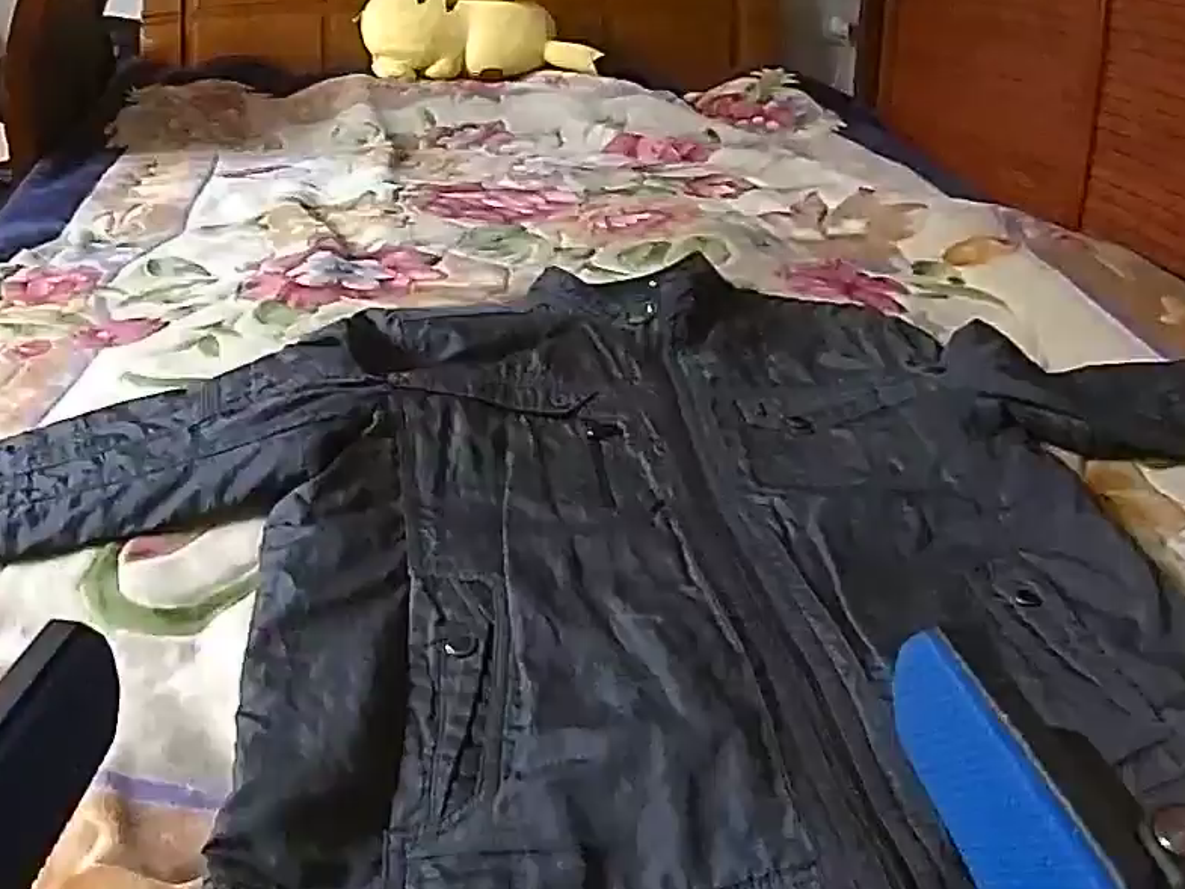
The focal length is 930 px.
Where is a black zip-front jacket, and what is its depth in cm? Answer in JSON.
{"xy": [598, 560], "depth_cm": 47.8}
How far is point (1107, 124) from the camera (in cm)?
110.2
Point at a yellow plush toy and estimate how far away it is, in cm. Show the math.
Pixel: (438, 29)
Endpoints: (361, 30), (553, 25)
Apparent size = sqrt((553 - 361)^2 + (30 - 25)^2) = 192 px
Physical size ≈ 37.1 cm
Depth = focal length * physical size / apparent size = 930 * 37.1 / 192 = 179.7 cm
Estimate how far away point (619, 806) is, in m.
0.315
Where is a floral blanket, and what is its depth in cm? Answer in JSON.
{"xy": [245, 221], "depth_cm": 109.7}
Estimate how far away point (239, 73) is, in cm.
170.9
